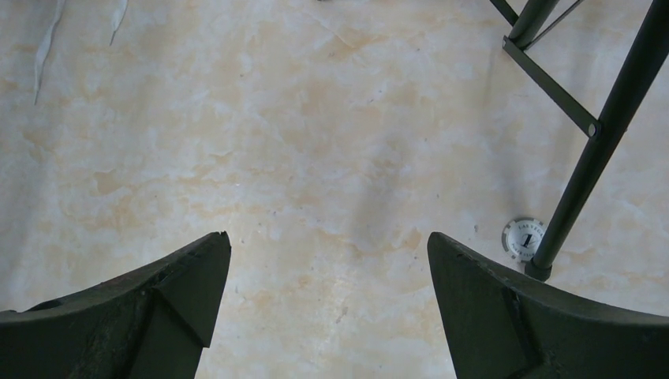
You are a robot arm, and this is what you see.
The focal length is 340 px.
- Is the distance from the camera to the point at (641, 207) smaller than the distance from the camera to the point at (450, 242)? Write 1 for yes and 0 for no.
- 0
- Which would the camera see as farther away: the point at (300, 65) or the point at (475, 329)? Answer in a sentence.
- I'd go with the point at (300, 65).
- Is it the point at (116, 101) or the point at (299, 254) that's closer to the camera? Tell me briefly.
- The point at (299, 254).
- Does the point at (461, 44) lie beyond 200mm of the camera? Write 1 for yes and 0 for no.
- 1
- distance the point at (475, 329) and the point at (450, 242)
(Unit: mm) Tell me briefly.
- Around 33mm, point to point.
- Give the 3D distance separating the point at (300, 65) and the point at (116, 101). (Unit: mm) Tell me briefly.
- About 229mm apart.
